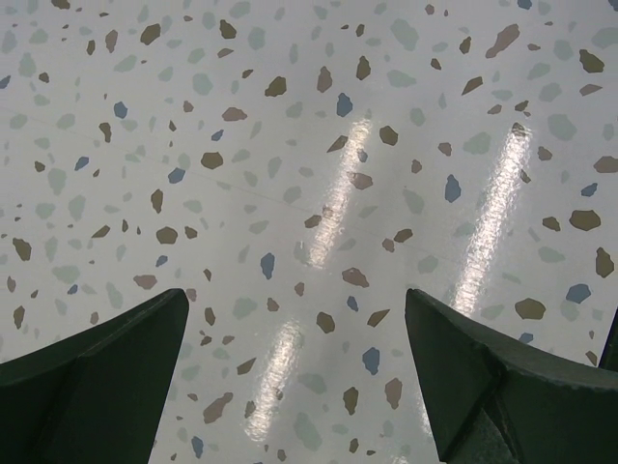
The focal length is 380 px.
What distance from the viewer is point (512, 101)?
0.875 ft

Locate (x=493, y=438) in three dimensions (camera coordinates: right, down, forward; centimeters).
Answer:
(3.8, 4.3, 7.8)

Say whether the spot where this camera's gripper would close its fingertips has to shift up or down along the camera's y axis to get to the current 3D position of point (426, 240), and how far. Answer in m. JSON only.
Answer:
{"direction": "up", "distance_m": 0.021}

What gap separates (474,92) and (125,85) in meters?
0.286

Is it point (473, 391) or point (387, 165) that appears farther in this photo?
point (387, 165)

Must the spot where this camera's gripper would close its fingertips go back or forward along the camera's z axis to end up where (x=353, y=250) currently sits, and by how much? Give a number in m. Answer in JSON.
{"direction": "forward", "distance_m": 0.129}

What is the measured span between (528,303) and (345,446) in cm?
16.2

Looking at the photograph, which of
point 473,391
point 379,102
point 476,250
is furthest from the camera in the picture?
point 379,102

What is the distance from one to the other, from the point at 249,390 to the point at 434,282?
15.7 centimetres

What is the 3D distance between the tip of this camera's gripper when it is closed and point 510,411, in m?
0.090

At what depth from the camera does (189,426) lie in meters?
0.287

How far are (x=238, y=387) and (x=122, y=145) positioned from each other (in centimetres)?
22.2

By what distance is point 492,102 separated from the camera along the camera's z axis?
0.269m

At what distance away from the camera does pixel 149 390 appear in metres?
0.114

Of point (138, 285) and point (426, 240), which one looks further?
point (138, 285)

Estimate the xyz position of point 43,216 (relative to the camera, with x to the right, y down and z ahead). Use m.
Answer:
(-0.237, -0.017, 0.325)

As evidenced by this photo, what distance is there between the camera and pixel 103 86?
326mm

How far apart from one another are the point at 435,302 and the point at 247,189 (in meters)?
0.203

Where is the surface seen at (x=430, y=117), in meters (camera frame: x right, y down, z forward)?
(0.084, -0.086, 0.276)

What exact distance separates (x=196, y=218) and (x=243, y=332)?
0.097m

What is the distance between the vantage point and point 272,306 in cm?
28.3

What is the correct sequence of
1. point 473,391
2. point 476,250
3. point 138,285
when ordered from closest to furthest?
point 473,391 < point 476,250 < point 138,285

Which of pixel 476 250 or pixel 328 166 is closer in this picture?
pixel 476 250

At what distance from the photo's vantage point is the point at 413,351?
0.138 m

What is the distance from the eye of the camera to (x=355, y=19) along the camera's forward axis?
29.2 centimetres

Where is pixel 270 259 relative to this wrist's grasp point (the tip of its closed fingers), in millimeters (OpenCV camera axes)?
(-26, -6, 139)

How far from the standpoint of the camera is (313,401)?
10.72 inches
